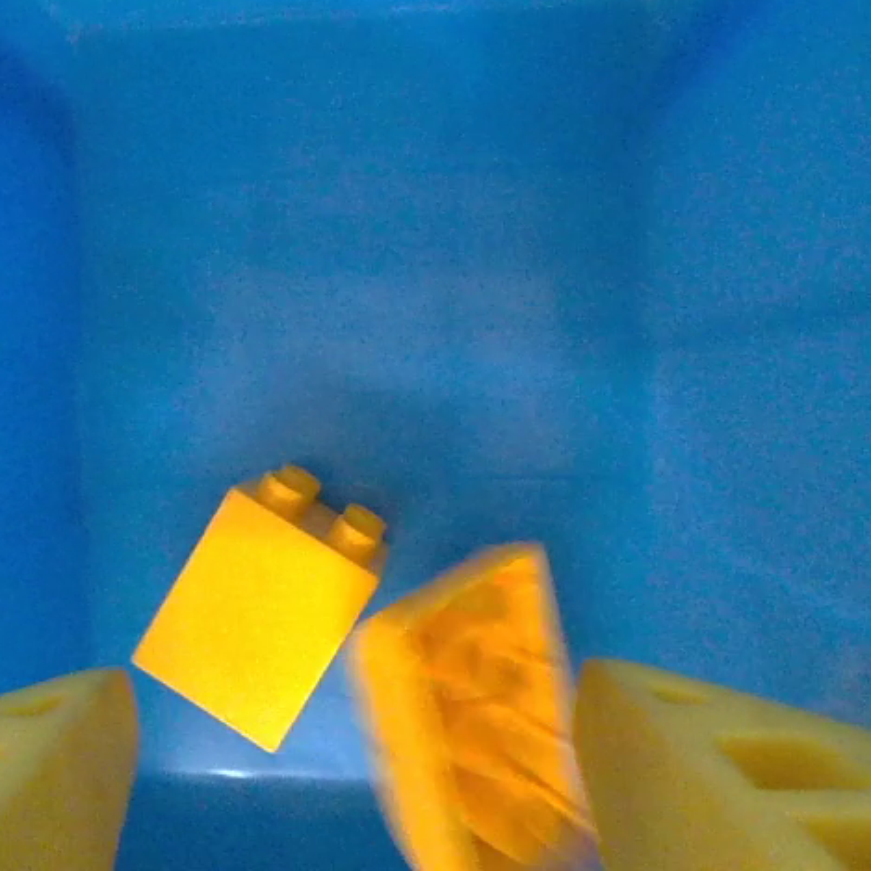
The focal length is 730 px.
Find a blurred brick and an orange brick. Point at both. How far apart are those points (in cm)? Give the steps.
Blurred brick: at (474, 714), depth ≈ 12.8 cm
Orange brick: at (257, 610), depth ≈ 13.0 cm
Offset across the image ≈ 4.3 cm
Depth offset = 13.0 − 12.8 = 0.2 cm
Straight-line distance = √(offset across the image² + depth offset²) = √(4.3² + 0.2²) = 4.3 cm
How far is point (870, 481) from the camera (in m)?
0.094
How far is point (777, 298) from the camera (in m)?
0.113
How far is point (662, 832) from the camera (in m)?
0.069
